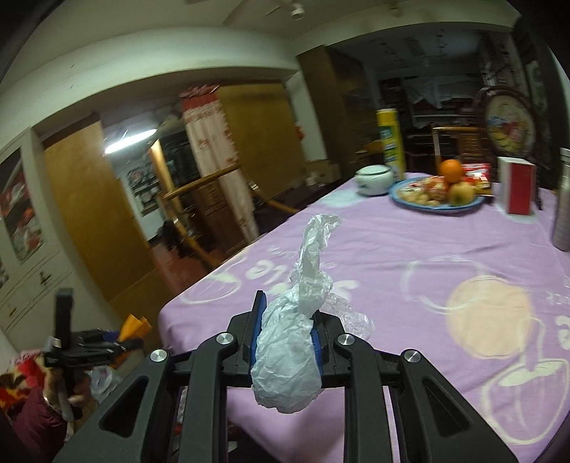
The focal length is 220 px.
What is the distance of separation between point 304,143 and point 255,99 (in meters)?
0.903

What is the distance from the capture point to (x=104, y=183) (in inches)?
46.20

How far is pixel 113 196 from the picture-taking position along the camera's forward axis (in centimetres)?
125.2

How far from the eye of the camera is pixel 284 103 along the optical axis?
92.12 inches

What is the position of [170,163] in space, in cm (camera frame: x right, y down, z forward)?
(-214.2, -146.3, 344.2)

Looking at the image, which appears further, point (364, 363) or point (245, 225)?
point (245, 225)

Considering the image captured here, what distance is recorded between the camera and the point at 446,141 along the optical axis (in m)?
2.687

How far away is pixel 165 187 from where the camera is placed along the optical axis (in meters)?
3.548

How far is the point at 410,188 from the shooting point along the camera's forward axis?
2.113 ft

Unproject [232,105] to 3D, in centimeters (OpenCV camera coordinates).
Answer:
(-54.6, -137.3, 184.0)

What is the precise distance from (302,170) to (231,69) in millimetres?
1539

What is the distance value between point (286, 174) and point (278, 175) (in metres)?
0.140

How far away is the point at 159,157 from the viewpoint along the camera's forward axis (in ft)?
10.710

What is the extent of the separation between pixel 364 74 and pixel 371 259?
358.4 cm

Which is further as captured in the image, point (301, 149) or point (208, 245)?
point (208, 245)

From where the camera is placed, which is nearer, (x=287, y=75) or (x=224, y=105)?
(x=224, y=105)

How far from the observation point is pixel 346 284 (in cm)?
36.3

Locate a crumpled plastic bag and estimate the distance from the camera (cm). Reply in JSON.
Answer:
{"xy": [288, 356], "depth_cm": 7.8}
